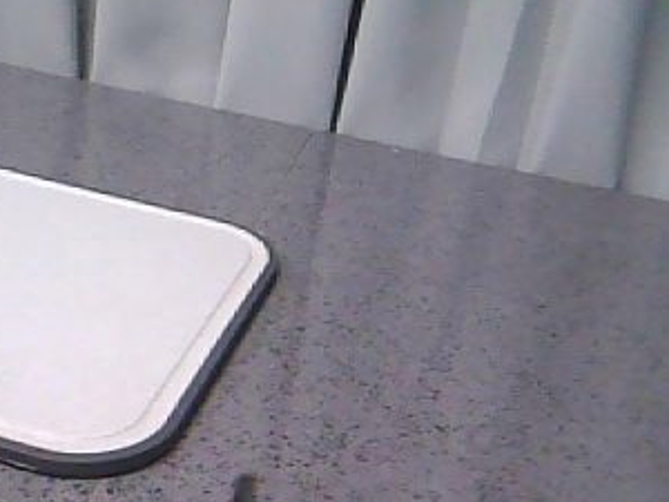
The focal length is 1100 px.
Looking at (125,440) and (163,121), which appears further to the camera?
(163,121)

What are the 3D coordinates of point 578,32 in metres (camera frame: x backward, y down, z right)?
(-0.743, -0.140, 0.155)

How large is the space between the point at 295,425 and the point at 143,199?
0.754 feet

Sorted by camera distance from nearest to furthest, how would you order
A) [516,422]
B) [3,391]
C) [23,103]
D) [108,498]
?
[108,498] → [3,391] → [516,422] → [23,103]

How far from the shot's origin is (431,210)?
70.1 centimetres

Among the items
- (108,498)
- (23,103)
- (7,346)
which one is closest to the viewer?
(108,498)

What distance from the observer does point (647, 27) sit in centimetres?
74.3

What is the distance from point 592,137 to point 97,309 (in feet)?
1.324

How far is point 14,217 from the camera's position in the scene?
57.3 centimetres

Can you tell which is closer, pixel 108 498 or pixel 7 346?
pixel 108 498

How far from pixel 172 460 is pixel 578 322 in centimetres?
26.2

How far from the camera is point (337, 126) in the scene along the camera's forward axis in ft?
2.636

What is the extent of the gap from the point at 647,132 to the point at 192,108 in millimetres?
314

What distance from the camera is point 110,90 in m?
0.808

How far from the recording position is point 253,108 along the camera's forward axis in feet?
2.643

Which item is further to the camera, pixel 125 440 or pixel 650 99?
pixel 650 99

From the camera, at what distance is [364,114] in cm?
79.3

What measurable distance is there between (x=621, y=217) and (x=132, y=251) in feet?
1.130

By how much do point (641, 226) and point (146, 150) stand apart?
12.71 inches

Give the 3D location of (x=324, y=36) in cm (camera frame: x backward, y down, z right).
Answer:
(-77.4, -14.8, -0.8)

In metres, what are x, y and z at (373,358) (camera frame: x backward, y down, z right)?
(-0.524, 0.051, 0.018)

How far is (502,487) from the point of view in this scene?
44.9 centimetres

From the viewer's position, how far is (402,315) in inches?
22.30
